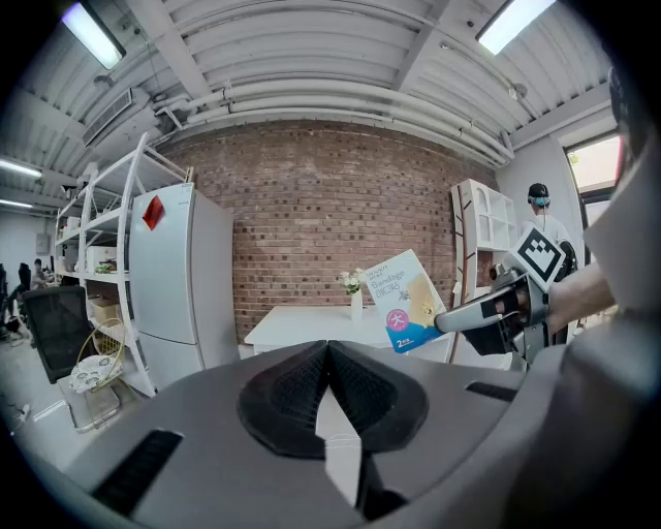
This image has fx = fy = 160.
need distance the point at (467, 324) to the flat white-and-blue cardboard box @ (409, 301)
Roughly is fine. Reply in plain English.
Answer:
The flat white-and-blue cardboard box @ (409, 301) lies at a distance from the point at (467, 324) of about 83 mm.
Distance between the point at (329, 223) and the point at (197, 299) please
Roughly is fine. Reply in plain English.
Answer:
Measured point to point, the point at (329, 223) and the point at (197, 299) are 1088 mm apart.
What depth would a depth sensor at the camera report for the flat white-and-blue cardboard box @ (409, 301)? Roughly is fine. Reply in plain English.
Answer:
Looking through the camera, the flat white-and-blue cardboard box @ (409, 301) is about 204 mm away.
The point at (231, 227) or the point at (467, 324): which one is farther away from the camera? Reply in plain English.
Answer:
Depth comparison of the point at (231, 227) and the point at (467, 324): the farther is the point at (231, 227).
From this vantage point, how far off is the point at (400, 203)? Roughly is fine. Reply in plain English.
Answer:
From where the picture was taken, the point at (400, 203) is about 1352 mm away.
The point at (329, 223) further away than the point at (197, 299)?
Answer:
yes
the depth at the point at (260, 261)? Roughly is fine. Reply in plain English.
Answer:
In this image, the depth of the point at (260, 261) is roughly 1242 mm.
So how far away from us is the point at (297, 241) in this picture? Roughly is fine. Reply in plain English.
Answer:
The scene depth at the point at (297, 241) is 1267 mm.
